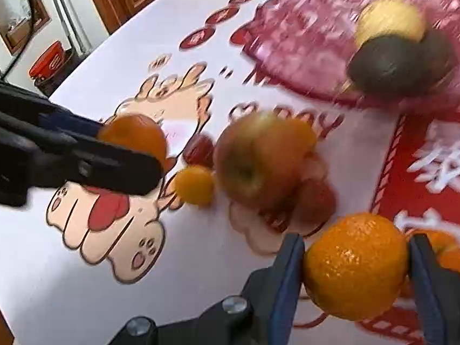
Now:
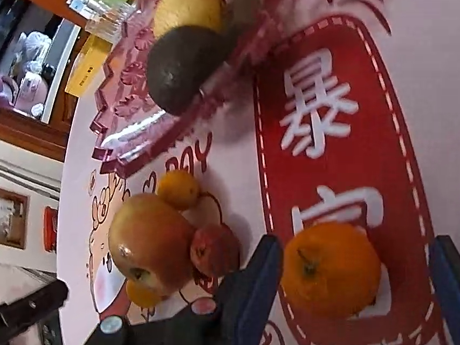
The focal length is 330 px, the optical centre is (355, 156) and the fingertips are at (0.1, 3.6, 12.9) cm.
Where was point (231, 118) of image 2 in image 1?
[368, 121]
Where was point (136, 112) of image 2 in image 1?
[285, 51]
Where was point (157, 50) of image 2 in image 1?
[388, 40]
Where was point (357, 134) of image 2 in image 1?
out of view
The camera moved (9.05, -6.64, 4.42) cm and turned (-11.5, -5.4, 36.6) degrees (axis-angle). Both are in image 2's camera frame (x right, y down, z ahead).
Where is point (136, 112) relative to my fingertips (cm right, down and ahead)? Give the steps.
Match in image 1: (285, 51)
Lens distortion: too large to triangulate
Depth by eye ~ 24.6 cm
Right of the camera ~ -19.6 cm
Down from the camera ~ -3.9 cm
Offset = (right, down, depth) - fingertips = (-19.6, -3.9, 24.6) - (0.1, 3.6, 12.9) = (-19.7, -7.5, 11.7) cm
Between the fingers? no
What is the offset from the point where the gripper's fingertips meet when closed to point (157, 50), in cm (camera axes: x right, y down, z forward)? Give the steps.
Match in image 1: (388, 40)
Lens distortion: too large to triangulate
Depth by eye ~ 15.9 cm
Right of the camera ~ -11.5 cm
Down from the camera ~ -6.1 cm
Offset = (right, down, depth) - fingertips = (-11.5, -6.1, 15.9) - (0.1, 3.6, 12.9) = (-11.6, -9.7, 3.0) cm
Between the fingers? no
